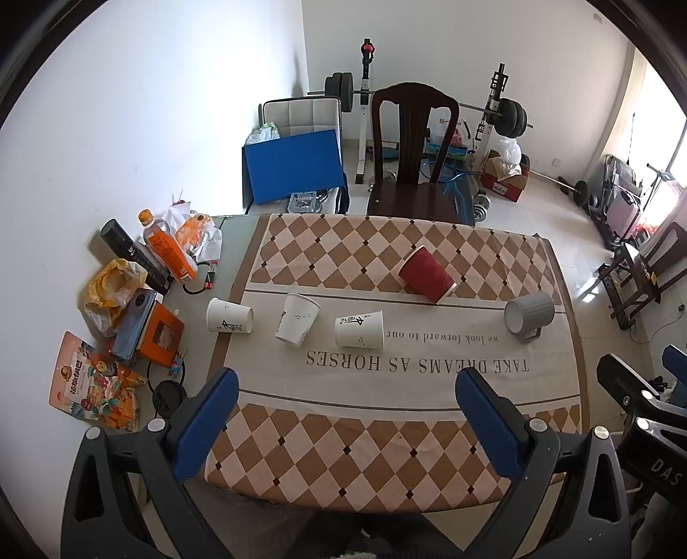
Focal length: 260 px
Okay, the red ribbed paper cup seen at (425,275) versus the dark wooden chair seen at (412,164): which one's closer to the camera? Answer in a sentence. In this photo, of the red ribbed paper cup seen at (425,275) and the dark wooden chair seen at (412,164), the one closer to the camera is the red ribbed paper cup.
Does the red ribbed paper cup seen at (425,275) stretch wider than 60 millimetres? yes
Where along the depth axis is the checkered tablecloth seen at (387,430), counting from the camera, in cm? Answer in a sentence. Along the camera's viewing axis, the checkered tablecloth seen at (387,430) is 43.1 centimetres out.
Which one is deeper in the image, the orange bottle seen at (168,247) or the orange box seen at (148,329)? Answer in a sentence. Between the orange box seen at (148,329) and the orange bottle seen at (168,247), the more distant from the lens is the orange bottle.
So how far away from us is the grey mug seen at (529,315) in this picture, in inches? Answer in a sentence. From the viewpoint of this photo, the grey mug seen at (529,315) is 18.0 inches away.
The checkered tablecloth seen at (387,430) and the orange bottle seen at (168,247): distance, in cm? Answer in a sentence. Going straight from the checkered tablecloth seen at (387,430) to the orange bottle seen at (168,247) covers 59.5 centimetres.
